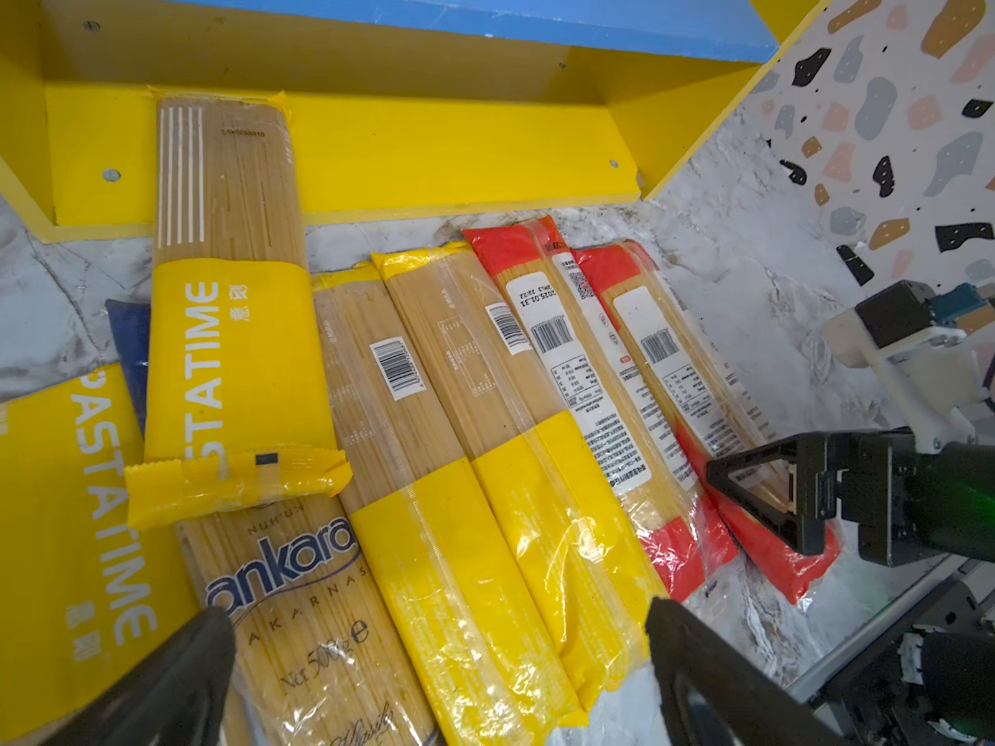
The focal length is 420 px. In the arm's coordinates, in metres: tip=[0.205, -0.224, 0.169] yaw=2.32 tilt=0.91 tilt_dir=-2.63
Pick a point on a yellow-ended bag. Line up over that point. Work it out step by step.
Yellow-ended bag: pixel (87, 594)
Spot straight below the gripper: (360, 610)
Offset right in the picture: about -0.120 m
Offset up in the picture: about 0.008 m
Picture right, in the arm's axes = (cos(yaw), sin(yaw)) = (cos(2.32), sin(2.32)) = (-0.681, 0.732)
Picture up, in the arm's axes = (-sin(yaw), cos(yaw)) = (-0.732, -0.681)
Move = offset right * picture right + offset up * picture up = -0.120 * (-0.681, 0.732) + 0.008 * (-0.732, -0.681) = (0.076, -0.093) m
Target = tip + move = (0.205, -0.224) + (0.076, -0.093) = (0.281, -0.317) m
Length of the move = sqrt(0.076^2 + (-0.093)^2) = 0.120 m
Lined up to begin with (within 0.02 m)? 0.120 >= 0.02, so no
